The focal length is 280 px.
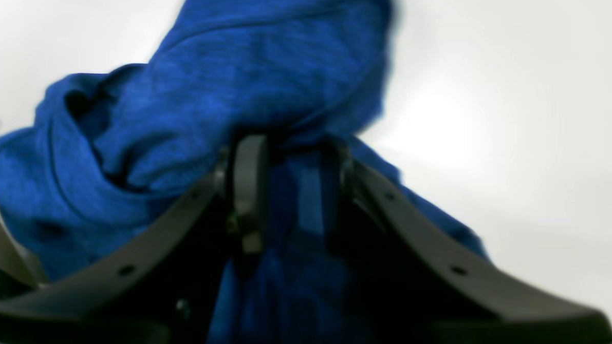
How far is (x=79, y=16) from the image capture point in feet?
0.52

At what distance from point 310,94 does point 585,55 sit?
10.4 centimetres

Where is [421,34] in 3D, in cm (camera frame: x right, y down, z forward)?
(4.8, -5.8, 11.8)

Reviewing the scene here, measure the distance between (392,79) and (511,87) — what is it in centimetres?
4.7

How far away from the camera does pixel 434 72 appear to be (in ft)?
0.39

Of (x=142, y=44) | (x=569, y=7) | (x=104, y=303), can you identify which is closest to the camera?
(x=104, y=303)

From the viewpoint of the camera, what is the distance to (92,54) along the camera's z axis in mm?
161

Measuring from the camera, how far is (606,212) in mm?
110

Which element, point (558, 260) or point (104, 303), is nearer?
point (104, 303)

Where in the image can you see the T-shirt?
(246, 78)

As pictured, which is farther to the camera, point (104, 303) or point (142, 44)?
point (142, 44)

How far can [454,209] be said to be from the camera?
0.12 metres

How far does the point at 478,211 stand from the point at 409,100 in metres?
0.06

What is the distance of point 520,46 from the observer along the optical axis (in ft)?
0.36

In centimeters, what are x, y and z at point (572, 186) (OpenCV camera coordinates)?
(10.7, 0.6, 11.2)

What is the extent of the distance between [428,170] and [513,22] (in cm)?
6.6

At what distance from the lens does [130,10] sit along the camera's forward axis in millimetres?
151

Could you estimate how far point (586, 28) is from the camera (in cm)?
10.2
